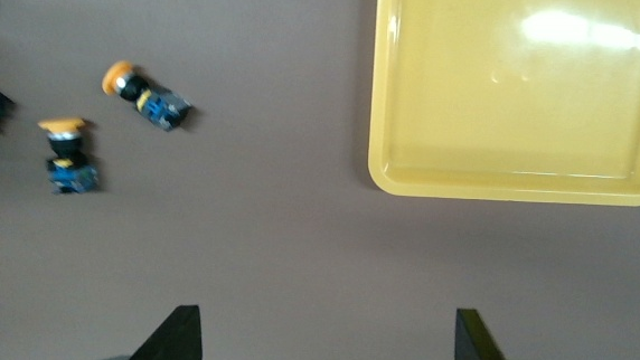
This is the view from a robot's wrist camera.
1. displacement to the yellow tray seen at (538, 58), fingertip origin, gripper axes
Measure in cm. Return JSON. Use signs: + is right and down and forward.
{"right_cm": 20.5, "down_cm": -13.3, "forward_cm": 31.5}
